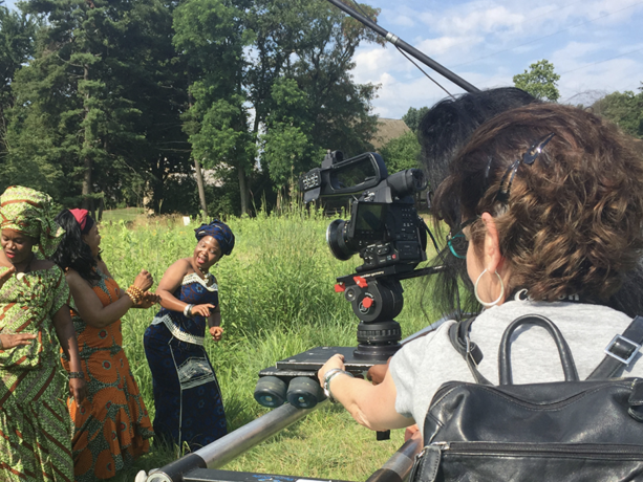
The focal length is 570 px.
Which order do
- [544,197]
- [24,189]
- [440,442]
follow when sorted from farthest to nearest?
1. [24,189]
2. [544,197]
3. [440,442]

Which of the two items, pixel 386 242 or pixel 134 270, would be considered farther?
pixel 134 270

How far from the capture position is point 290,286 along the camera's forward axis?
621 cm

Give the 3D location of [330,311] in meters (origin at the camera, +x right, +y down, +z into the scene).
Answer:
(0.10, 0.79, 6.45)

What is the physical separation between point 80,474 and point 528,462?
10.8ft

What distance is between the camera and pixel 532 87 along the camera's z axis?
4428 centimetres

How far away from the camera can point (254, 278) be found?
6.10 meters

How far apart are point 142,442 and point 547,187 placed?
3400mm

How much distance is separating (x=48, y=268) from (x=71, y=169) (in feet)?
100.0

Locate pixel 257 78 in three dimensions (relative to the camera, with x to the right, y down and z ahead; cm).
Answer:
(-399, -1008, 3532)

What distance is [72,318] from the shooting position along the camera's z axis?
11.2ft

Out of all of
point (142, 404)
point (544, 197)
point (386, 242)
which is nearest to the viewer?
point (544, 197)

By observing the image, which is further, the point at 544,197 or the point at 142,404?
the point at 142,404

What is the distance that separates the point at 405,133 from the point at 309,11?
58.8 feet

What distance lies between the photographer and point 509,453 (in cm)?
84

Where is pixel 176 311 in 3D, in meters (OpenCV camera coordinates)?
(-0.97, 0.47, 3.76)

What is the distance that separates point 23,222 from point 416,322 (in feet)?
13.2

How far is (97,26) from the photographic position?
101 ft

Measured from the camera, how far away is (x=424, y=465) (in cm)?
86

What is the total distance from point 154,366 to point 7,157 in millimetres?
29838

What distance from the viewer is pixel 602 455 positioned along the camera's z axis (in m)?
0.83

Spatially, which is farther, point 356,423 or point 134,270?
point 134,270

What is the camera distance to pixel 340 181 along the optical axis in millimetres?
2016
